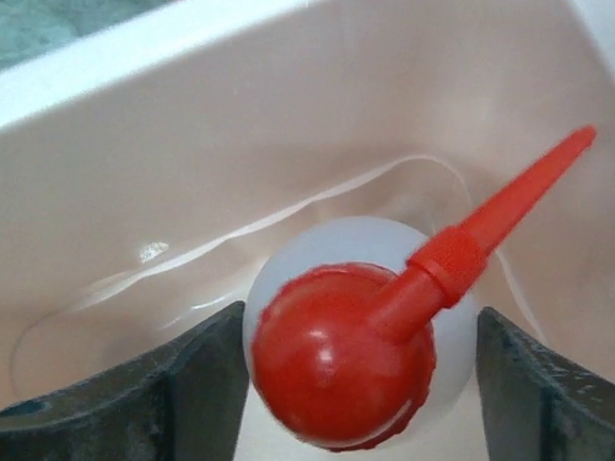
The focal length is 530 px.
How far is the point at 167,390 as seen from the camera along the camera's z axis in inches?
3.66

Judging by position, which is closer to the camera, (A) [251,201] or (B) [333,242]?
(B) [333,242]

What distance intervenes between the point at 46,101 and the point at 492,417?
4.44 inches

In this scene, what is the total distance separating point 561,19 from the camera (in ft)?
0.333

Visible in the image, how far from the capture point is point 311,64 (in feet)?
0.398

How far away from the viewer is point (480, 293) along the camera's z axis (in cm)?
20.9

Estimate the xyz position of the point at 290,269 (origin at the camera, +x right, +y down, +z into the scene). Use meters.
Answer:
(-0.004, 0.009, 0.127)

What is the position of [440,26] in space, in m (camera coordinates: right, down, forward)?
(0.030, -0.047, 0.120)

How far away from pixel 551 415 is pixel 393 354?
0.027m

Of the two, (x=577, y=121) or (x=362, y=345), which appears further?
(x=577, y=121)

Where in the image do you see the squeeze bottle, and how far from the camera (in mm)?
(345,356), 87 mm

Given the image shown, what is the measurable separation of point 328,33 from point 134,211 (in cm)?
7.7

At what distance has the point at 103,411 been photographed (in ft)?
0.263

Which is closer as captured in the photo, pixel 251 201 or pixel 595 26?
pixel 595 26

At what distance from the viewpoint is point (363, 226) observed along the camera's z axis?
0.438 ft

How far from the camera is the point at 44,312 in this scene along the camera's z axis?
200 mm

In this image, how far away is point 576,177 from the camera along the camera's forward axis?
121 mm

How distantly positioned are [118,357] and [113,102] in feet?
0.516
